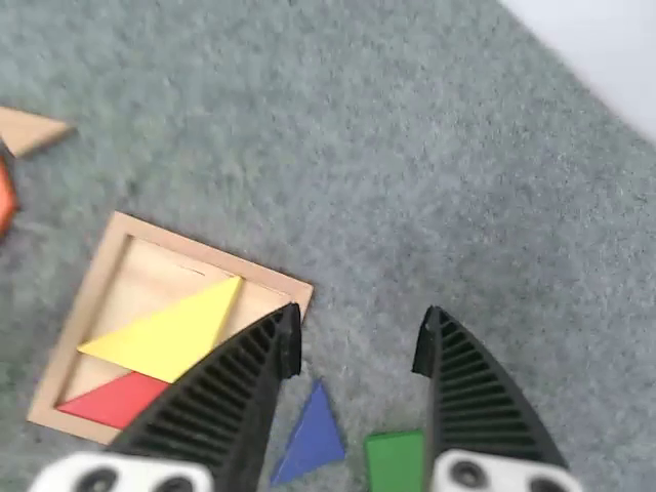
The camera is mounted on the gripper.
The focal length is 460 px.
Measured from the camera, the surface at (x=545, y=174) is 337 millimeters away.
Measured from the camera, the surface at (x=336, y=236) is 308 millimeters away.
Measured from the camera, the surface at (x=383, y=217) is 312 millimeters away.
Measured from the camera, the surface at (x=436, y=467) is 75 millimeters away.
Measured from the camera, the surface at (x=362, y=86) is 315 millimeters away.
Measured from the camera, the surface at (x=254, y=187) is 306 millimeters away.
